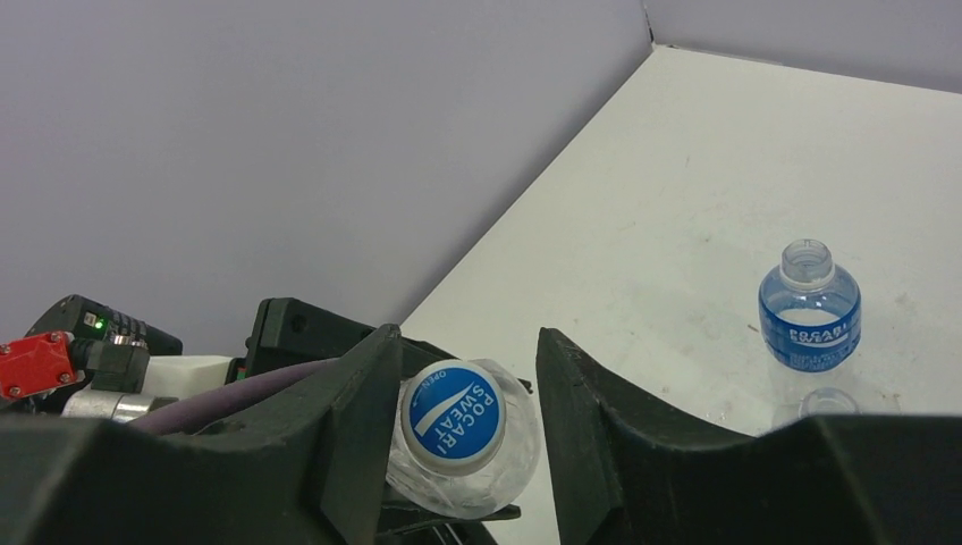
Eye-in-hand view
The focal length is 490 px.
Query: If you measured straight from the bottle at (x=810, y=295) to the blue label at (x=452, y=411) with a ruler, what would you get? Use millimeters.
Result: It's about 298 millimeters.
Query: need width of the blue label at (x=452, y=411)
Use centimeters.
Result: Around 2.5 centimeters across.
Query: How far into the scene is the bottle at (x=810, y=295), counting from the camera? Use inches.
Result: It's roughly 12.8 inches from the lens.
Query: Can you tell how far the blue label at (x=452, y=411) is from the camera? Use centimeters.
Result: Maybe 13.8 centimeters.
